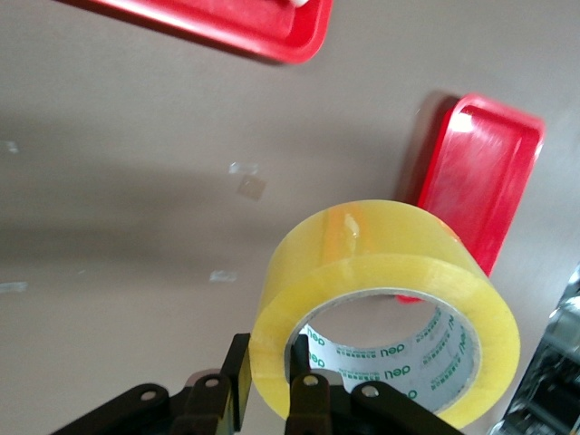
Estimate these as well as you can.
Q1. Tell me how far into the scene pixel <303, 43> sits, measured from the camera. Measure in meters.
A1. The distance between the lens and pixel <303, 43> is 0.350 metres.

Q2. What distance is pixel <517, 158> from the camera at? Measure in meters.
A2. The estimated depth of pixel <517, 158> from the camera is 0.645 metres.

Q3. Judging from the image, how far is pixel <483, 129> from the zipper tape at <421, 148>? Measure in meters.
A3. I'd need a view that shows the zipper tape, and this one doesn't.

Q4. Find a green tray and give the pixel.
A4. There isn't a green tray in this view.

